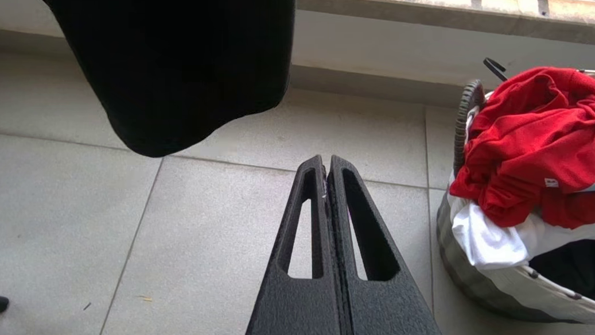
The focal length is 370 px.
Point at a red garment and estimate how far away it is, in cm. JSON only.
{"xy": [566, 137], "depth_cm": 38.6}
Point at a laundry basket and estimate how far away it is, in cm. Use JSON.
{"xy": [512, 291], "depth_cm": 50.3}
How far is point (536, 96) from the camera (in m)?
0.46
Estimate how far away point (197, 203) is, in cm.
82.2
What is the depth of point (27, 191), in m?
0.83
